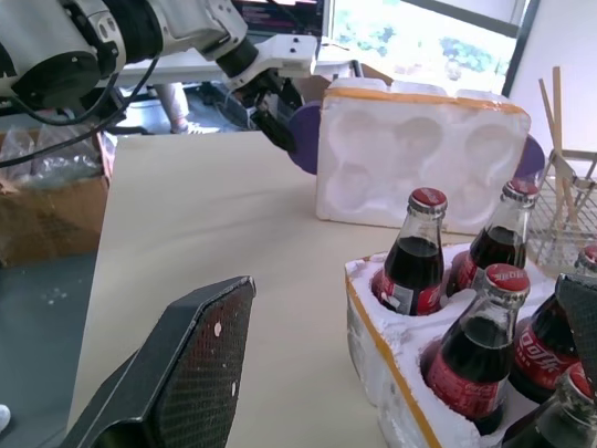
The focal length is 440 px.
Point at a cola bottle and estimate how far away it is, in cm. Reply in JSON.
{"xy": [469, 371], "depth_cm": 27.1}
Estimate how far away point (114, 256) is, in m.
0.54
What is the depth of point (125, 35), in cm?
35.5
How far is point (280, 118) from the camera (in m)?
0.55
